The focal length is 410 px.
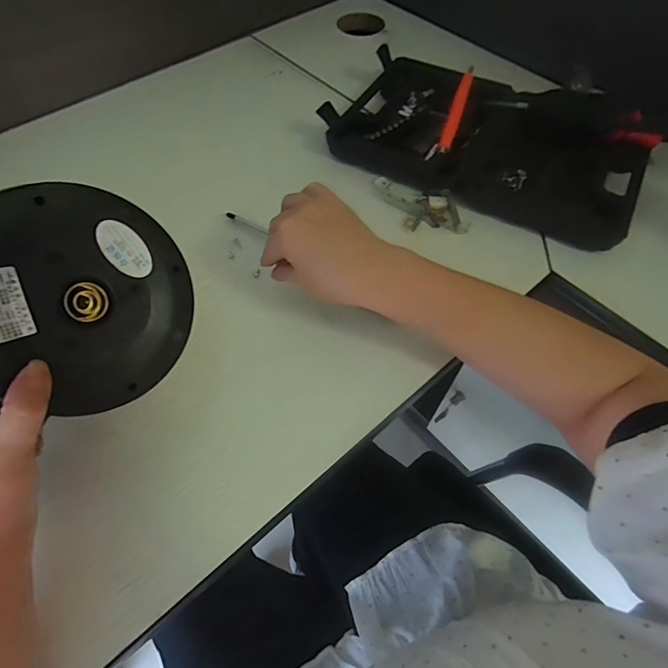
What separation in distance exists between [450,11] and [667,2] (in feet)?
1.063

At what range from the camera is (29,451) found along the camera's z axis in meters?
0.233

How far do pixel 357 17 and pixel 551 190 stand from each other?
18.79 inches

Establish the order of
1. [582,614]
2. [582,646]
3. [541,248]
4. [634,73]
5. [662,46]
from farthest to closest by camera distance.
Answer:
[634,73] > [662,46] > [541,248] > [582,614] > [582,646]

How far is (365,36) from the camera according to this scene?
26.72 inches

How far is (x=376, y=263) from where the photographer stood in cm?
30.1

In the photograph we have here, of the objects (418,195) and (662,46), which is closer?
(418,195)

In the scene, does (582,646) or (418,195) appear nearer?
(582,646)

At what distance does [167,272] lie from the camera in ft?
0.959

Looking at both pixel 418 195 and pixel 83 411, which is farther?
pixel 418 195

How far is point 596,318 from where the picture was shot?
0.395 metres

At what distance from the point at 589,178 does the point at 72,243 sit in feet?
1.625

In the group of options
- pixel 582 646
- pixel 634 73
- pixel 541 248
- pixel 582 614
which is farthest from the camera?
pixel 634 73

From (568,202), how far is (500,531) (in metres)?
0.397

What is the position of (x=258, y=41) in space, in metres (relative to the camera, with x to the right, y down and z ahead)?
(-0.119, -0.458, 0.642)

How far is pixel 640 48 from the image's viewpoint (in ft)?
1.777

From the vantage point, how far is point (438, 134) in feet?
1.610

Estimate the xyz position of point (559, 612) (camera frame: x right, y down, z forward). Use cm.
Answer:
(14.0, 17.2, 25.4)

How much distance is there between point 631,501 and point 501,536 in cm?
29.5

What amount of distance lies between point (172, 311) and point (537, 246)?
364mm

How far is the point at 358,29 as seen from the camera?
26.86 inches

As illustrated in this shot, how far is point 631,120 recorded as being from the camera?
0.459 m

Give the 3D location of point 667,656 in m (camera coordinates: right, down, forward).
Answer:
(0.159, 0.154, 0.195)
